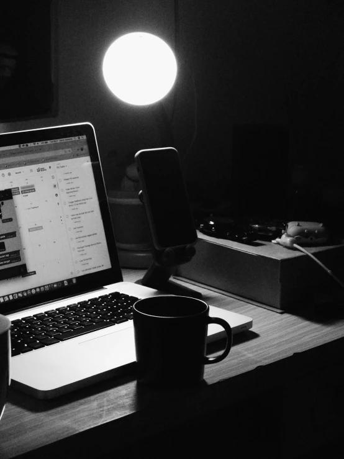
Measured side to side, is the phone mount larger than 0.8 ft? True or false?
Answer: False
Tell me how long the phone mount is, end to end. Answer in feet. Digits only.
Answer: 0.6
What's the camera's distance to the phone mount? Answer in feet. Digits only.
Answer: 4.9
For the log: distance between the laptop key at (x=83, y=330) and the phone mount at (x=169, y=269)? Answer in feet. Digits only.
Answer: 0.9
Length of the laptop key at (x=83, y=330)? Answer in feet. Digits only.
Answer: 0.3
